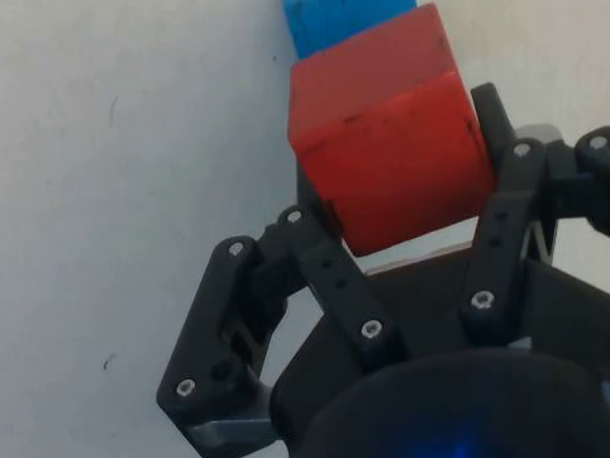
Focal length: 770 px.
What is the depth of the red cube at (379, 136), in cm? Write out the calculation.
Physical size ≈ 4.4 cm
Edge pixels: (301, 165), (470, 103)
Size in pixels = sqrt((470 - 301)^2 + (165 - 103)^2) = 180 px
Depth = focal length * physical size / size in pixels = 770 * 4.4 / 180 = 18.8 cm
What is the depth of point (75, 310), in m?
0.449
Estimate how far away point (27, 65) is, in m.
0.356
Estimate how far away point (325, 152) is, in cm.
19.3
